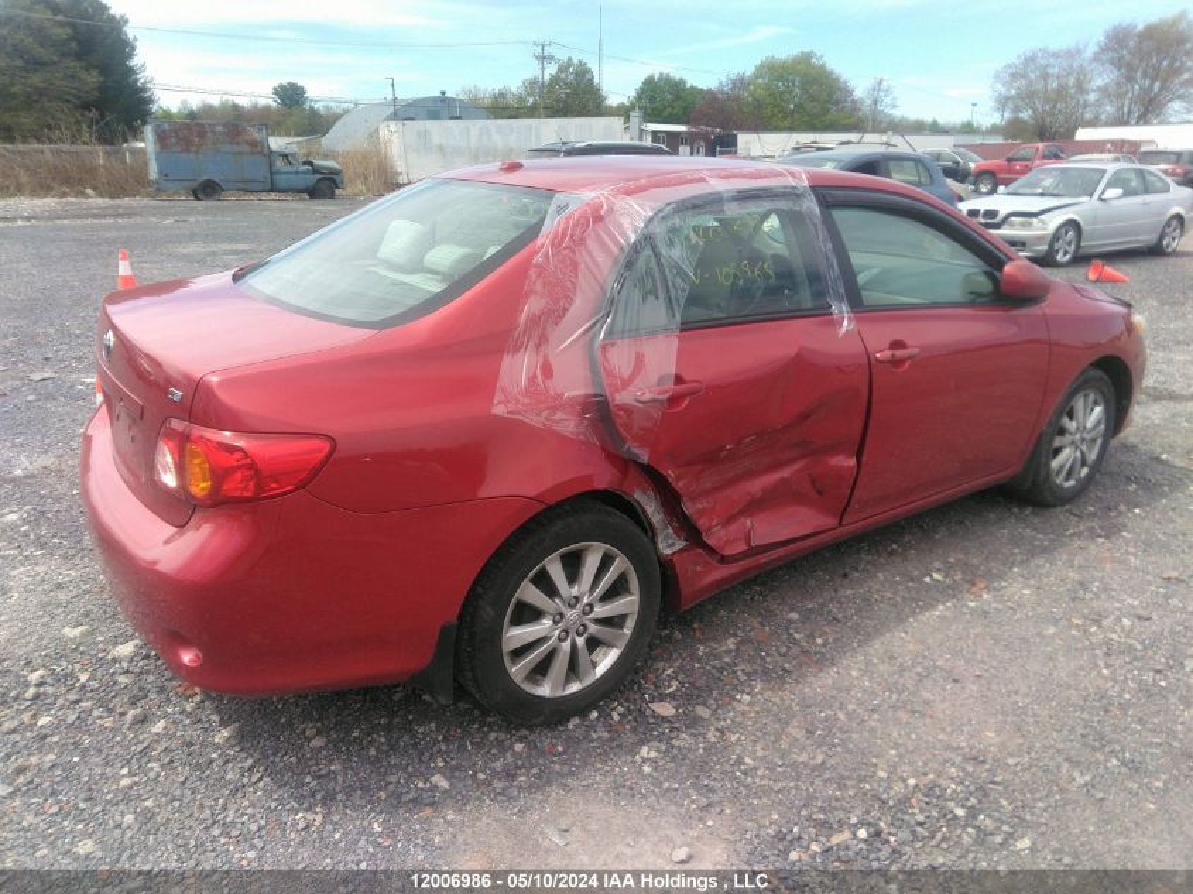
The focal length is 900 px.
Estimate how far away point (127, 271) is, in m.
6.06
